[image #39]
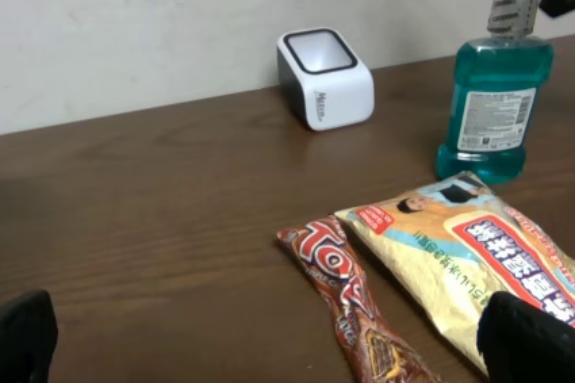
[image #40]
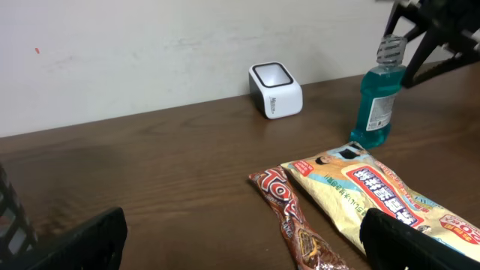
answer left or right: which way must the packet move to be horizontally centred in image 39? Left
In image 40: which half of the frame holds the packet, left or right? Right
